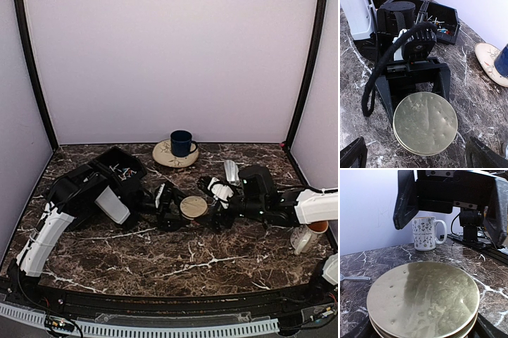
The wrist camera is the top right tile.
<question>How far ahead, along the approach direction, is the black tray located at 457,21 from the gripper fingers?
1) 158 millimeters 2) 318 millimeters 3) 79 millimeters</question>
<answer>2</answer>
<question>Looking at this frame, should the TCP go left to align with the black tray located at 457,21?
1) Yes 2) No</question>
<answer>2</answer>
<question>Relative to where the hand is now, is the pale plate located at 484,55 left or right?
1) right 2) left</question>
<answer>1</answer>
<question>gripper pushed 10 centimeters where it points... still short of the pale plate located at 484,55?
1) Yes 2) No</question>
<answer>1</answer>
